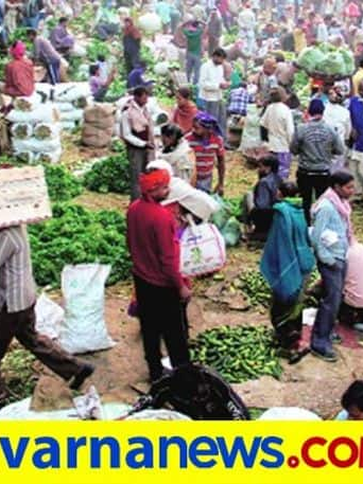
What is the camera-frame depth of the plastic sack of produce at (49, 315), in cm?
746.5
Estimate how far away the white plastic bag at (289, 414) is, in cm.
559.4
